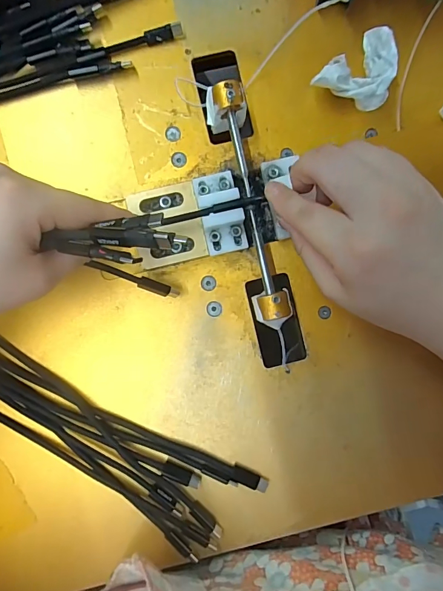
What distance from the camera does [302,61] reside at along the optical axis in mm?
264

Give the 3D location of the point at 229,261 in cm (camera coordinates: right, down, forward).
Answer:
(0.5, -2.3, 26.2)

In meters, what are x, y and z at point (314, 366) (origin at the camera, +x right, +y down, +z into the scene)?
(0.063, 0.048, 0.262)

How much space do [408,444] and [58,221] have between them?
0.861 ft

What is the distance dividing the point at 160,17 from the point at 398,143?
0.185m

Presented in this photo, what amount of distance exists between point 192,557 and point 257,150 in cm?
27.2

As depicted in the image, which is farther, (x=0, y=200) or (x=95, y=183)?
(x=95, y=183)

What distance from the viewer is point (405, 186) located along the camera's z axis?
0.603ft

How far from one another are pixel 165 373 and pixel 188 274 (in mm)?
68

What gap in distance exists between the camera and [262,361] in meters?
0.261

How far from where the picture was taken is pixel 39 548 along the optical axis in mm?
255

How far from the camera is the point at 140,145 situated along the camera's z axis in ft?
0.854

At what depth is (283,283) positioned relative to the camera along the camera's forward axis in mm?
263

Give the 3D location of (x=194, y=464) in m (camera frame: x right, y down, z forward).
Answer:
(-0.018, 0.111, 0.256)

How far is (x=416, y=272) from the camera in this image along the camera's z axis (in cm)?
18.4

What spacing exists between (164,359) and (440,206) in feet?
0.602

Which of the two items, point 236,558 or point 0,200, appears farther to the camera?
point 236,558

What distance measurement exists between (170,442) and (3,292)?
0.145m

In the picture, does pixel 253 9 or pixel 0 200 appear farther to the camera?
pixel 253 9

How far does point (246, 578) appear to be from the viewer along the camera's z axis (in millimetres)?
243

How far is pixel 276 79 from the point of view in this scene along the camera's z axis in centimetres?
26.3
